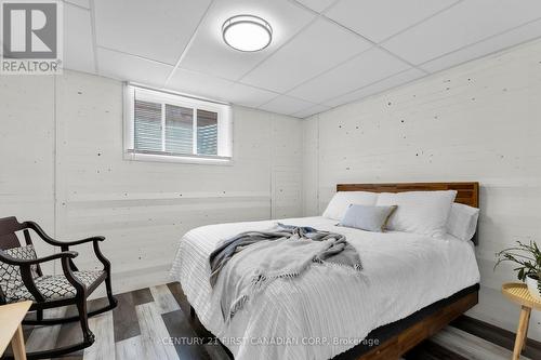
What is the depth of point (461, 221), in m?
2.223
